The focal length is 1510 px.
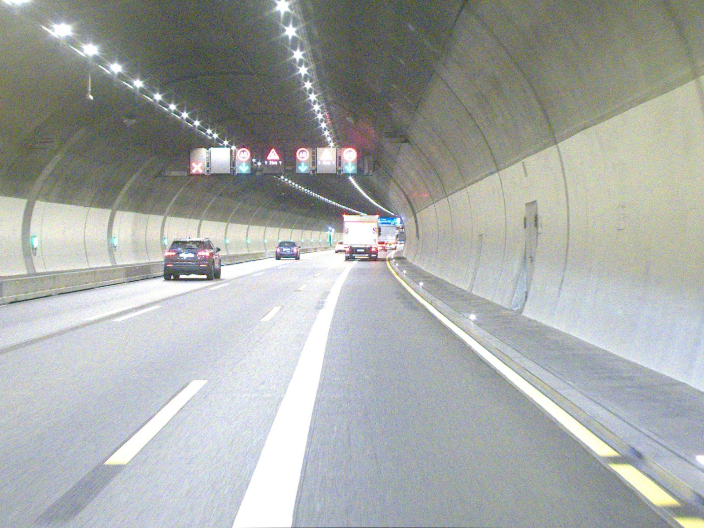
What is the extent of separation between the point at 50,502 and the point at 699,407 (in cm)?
602

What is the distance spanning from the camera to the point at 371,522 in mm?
8246

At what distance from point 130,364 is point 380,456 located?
8.10 metres

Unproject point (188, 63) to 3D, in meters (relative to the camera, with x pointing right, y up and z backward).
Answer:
(-6.16, 7.48, -56.70)

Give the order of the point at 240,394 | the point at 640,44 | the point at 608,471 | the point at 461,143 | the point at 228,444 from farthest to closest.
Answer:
the point at 461,143 > the point at 640,44 > the point at 240,394 > the point at 228,444 > the point at 608,471

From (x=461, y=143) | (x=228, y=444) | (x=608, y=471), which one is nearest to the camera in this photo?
(x=608, y=471)

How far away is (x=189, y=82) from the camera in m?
62.5

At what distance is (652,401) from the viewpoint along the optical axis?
43.7ft

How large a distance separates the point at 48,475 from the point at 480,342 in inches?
507

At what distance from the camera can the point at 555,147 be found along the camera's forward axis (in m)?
26.2

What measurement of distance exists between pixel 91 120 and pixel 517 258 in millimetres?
29498

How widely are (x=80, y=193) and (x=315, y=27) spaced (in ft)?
93.1

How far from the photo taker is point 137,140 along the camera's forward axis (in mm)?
71145

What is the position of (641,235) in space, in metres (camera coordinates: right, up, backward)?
(3.68, 0.37, -19.13)

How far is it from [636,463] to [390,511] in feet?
8.23

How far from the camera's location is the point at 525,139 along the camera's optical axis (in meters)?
30.0

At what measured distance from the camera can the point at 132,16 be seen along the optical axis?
44141 millimetres

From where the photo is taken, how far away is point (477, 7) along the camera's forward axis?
24850 millimetres

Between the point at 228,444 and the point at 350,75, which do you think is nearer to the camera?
the point at 228,444

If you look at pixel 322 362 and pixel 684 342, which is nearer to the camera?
pixel 684 342

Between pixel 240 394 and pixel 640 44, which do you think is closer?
pixel 240 394

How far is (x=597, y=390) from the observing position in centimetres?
1438

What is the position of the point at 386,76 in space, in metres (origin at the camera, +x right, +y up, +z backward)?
(1.07, 5.77, -46.72)
